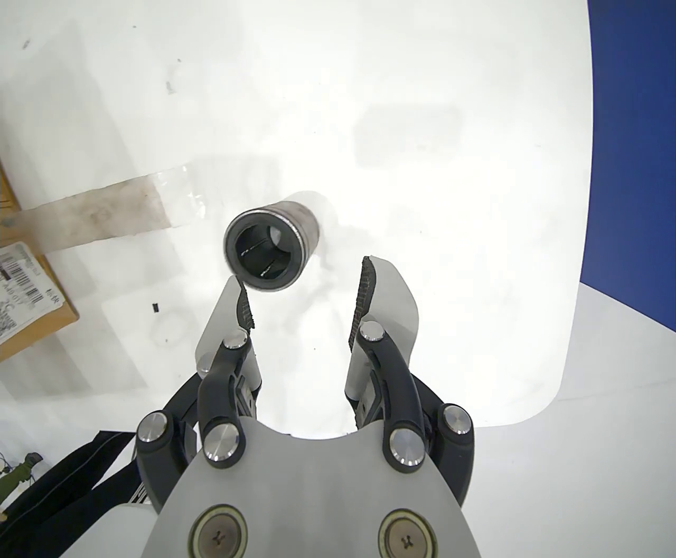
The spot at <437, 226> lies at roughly 203 mm from the camera.
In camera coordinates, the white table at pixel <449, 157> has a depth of 184 mm.
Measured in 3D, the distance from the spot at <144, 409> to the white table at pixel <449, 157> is 445 mm.
